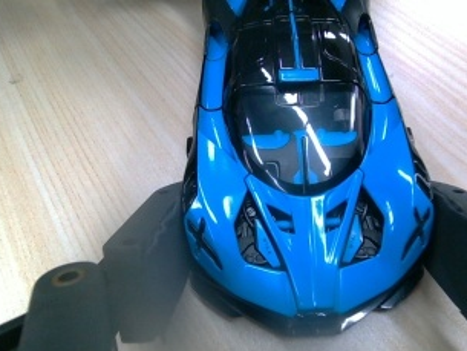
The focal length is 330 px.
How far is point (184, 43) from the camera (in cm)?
15.6
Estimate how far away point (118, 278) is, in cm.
6.1
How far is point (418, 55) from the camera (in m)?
0.150
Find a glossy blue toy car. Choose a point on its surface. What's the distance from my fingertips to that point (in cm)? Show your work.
Where the fingertips would meet: pixel (302, 202), depth ~ 11.2 cm
Glossy blue toy car: pixel (306, 206), depth ~ 7.7 cm
Ahead = object depth - fingertip depth = 7.7 - 11.2 = -3.5 cm
Right of the fingertips ~ -0.2 cm
Down from the fingertips ~ -0.1 cm
Total distance = sqrt(ahead**2 + right**2 + down**2) = sqrt((-3.5)**2 + (-0.2)**2 + (-0.1)**2) = 3.5 cm
